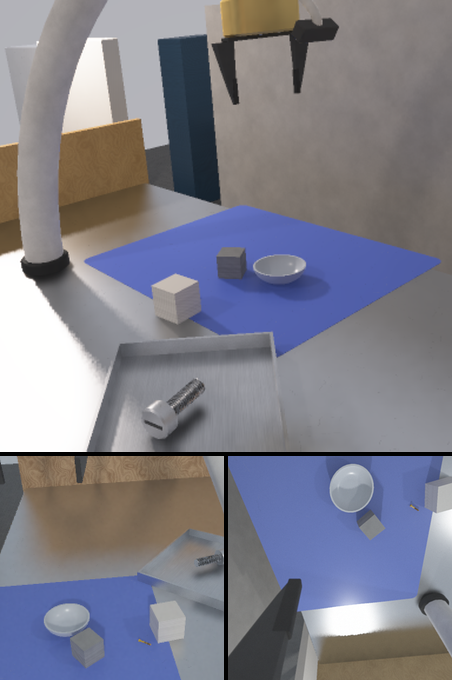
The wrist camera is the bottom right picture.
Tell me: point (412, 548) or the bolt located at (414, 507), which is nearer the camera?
the bolt located at (414, 507)
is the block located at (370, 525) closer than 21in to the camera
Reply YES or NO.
YES
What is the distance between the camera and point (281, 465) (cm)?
~32.2cm
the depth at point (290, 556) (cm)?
~43.6cm
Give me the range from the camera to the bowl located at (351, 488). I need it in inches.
~13.7in
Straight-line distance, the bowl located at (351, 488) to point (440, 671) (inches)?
~31.3in
